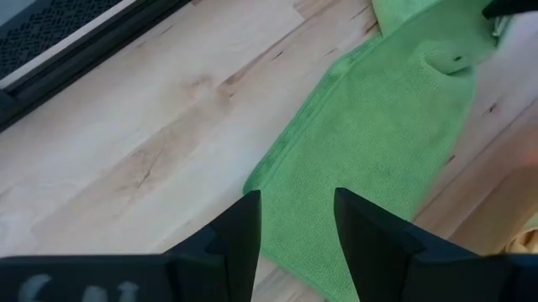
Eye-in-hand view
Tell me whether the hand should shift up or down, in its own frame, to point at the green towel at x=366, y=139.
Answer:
down
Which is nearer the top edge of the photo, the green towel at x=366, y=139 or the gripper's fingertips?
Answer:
the green towel at x=366, y=139
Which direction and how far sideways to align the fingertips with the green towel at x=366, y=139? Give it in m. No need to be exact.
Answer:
0.09 metres right
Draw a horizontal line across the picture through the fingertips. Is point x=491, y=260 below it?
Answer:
yes
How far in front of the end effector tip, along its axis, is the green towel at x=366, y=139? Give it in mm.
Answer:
171 millimetres
